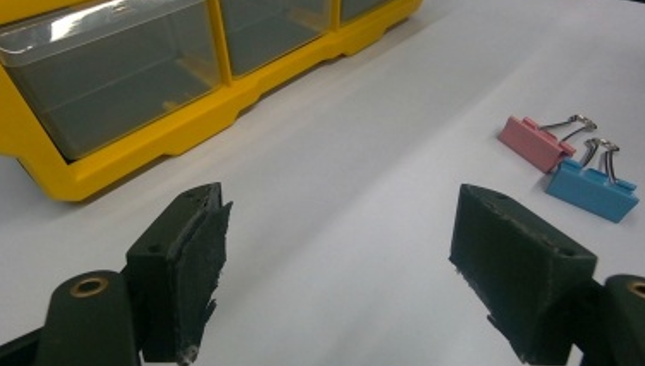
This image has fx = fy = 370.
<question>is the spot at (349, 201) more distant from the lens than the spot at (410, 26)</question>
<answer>No</answer>
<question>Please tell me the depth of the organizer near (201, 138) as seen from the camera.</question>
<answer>Roughly 26.7 cm</answer>
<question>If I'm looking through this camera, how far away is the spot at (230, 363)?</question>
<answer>Roughly 16.9 cm</answer>
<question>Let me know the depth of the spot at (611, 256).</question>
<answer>Roughly 21.3 cm</answer>
